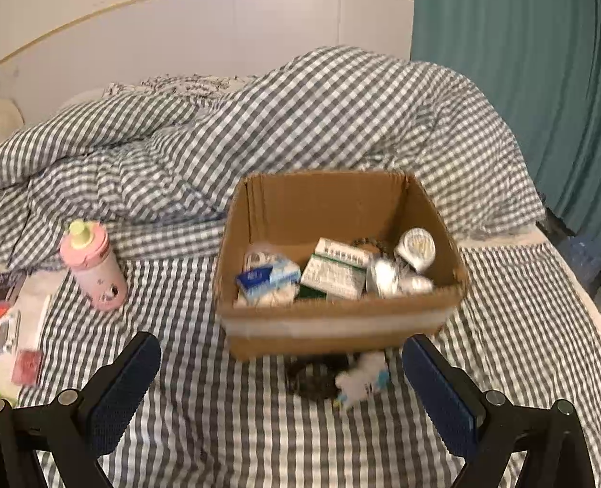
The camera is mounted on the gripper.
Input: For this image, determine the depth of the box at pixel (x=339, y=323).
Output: 29.6 centimeters from the camera.
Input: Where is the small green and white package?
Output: The green and white package is inside the open cardboard box.
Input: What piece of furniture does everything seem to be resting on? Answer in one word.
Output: Bed
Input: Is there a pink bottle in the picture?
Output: Yes, there is.
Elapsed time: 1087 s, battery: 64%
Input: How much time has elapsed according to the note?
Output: The elapsed time is 1087 s.
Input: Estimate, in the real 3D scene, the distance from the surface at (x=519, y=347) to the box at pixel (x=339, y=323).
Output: I get 31.9 centimeters.
